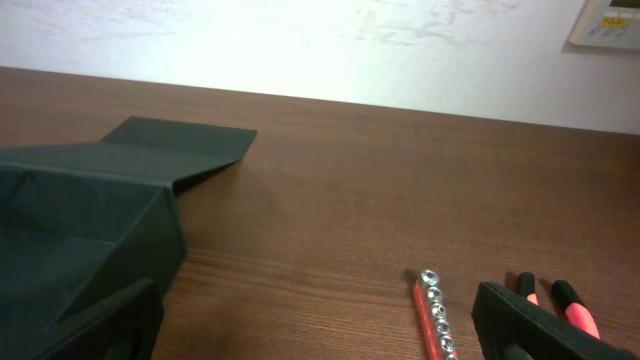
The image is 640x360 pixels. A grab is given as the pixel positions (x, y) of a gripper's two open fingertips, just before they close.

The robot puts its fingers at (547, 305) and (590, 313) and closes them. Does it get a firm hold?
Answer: Yes

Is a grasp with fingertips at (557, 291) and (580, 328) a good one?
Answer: No

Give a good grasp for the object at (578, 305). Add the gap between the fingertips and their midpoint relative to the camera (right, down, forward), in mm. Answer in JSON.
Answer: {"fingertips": [[540, 303], [597, 314]], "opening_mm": 45, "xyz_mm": [216, 112, 276]}

